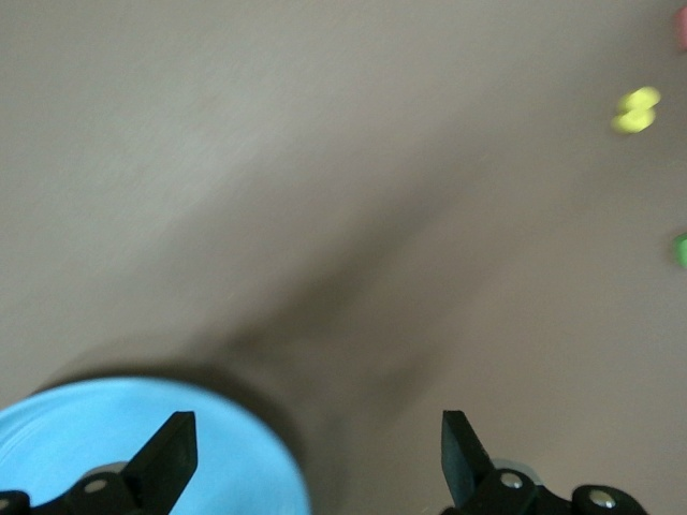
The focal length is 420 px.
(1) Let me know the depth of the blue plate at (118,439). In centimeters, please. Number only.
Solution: 22.9
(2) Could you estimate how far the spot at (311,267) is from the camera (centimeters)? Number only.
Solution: 24.0
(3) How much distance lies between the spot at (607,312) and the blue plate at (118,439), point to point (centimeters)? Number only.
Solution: 32.0
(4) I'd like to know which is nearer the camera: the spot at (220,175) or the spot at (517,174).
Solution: spot at (220,175)
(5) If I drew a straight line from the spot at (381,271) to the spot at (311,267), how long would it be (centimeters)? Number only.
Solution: 4.2
